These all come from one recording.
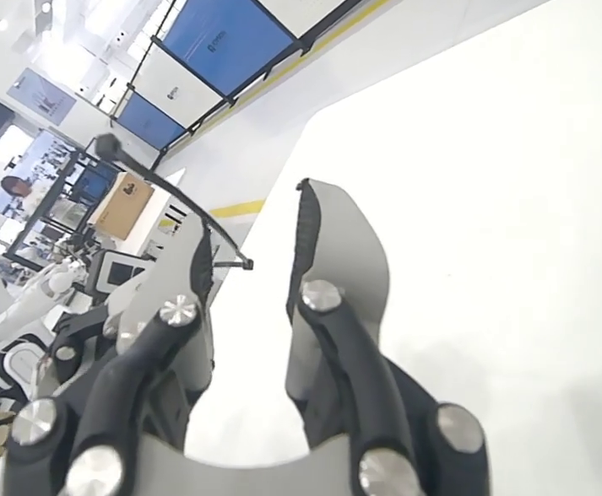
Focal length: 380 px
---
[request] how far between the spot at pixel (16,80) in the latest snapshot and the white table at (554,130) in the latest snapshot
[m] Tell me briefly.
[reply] Straight line: 4.51 metres.
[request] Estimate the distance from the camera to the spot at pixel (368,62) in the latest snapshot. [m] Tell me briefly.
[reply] Roughly 2.11 metres.
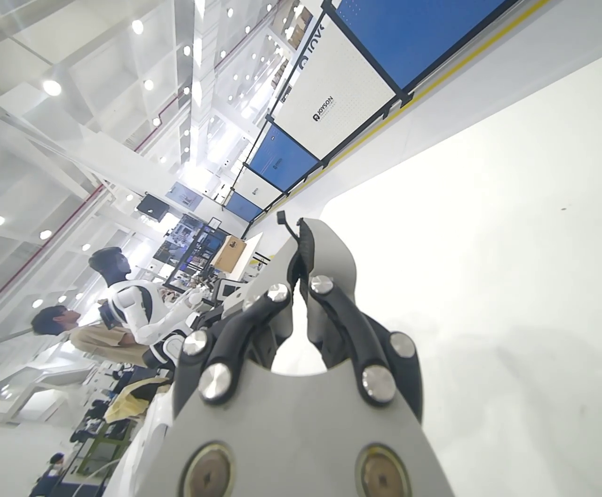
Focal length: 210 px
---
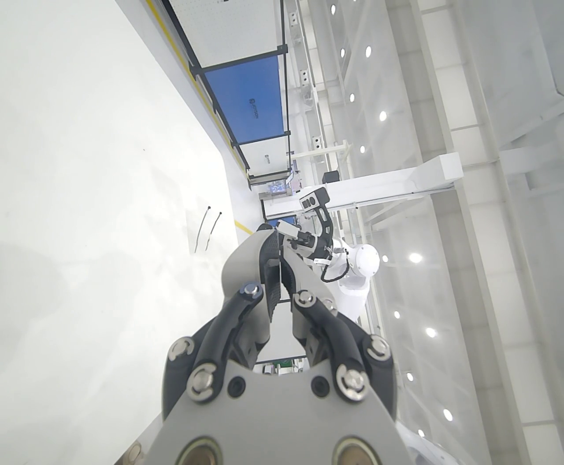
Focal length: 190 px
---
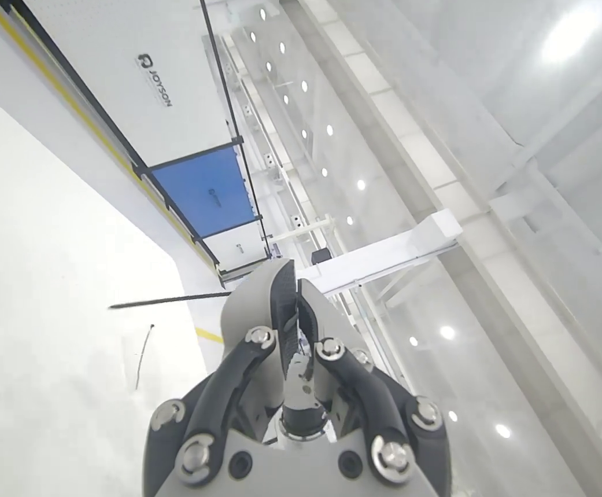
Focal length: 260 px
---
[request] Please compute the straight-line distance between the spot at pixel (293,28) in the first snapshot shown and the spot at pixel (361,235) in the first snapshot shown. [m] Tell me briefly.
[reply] Around 3.24 metres.
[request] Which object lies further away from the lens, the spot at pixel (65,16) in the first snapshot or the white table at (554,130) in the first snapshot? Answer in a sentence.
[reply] The farther one is the spot at pixel (65,16) in the first snapshot.
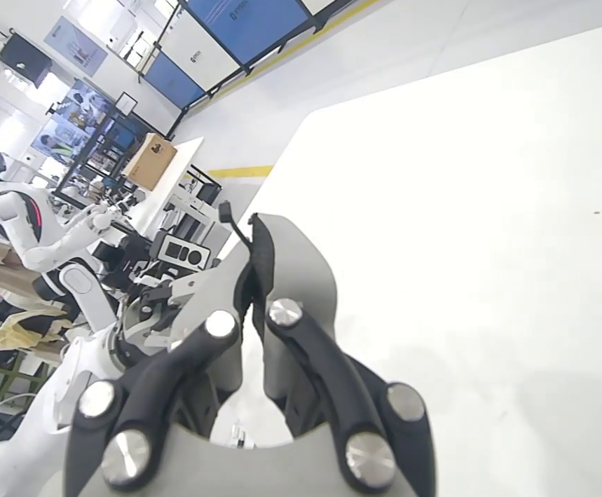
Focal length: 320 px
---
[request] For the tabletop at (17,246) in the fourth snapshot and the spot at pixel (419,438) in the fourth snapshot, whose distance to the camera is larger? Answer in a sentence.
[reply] The tabletop at (17,246) in the fourth snapshot is further away.
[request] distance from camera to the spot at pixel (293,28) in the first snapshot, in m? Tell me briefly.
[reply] 2.82 metres.
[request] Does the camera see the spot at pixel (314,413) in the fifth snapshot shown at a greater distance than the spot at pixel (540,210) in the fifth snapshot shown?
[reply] no
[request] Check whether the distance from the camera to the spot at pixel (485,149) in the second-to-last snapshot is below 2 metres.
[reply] no
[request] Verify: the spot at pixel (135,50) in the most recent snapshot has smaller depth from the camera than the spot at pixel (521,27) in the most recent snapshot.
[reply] no
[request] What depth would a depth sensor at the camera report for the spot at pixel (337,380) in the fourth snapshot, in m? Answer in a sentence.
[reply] I'd estimate 0.08 metres.
